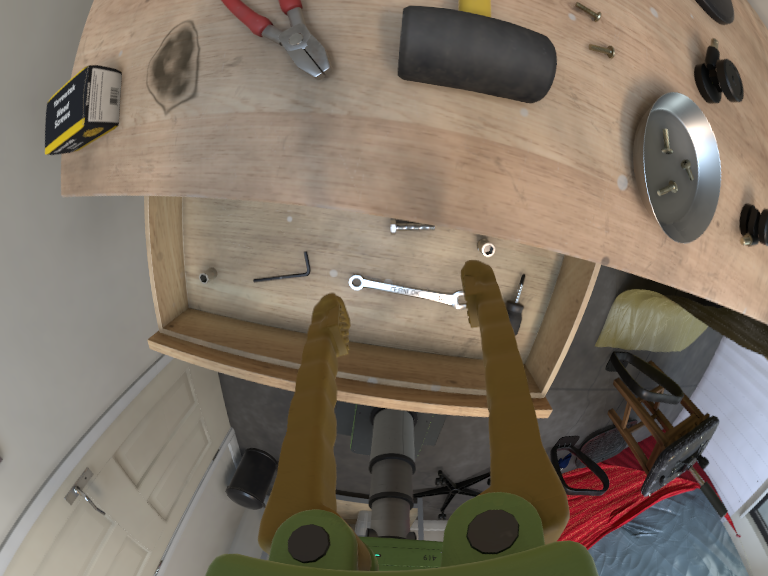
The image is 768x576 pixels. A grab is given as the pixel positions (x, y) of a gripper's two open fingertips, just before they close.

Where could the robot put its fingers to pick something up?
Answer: [[205, 262], [217, 284]]

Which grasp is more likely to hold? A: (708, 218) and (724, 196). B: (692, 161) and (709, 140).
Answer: B

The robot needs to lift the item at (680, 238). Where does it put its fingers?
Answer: [[683, 204], [683, 249]]

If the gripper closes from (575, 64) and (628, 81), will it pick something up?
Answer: No

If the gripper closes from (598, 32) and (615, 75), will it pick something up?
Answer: Yes

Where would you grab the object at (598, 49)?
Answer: [[571, 42], [625, 59]]

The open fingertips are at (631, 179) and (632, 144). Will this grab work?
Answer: No

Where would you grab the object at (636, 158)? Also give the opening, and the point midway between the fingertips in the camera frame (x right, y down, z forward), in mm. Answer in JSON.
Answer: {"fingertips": [[615, 153], [646, 160]], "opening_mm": 44, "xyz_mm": [220, -116, 179]}

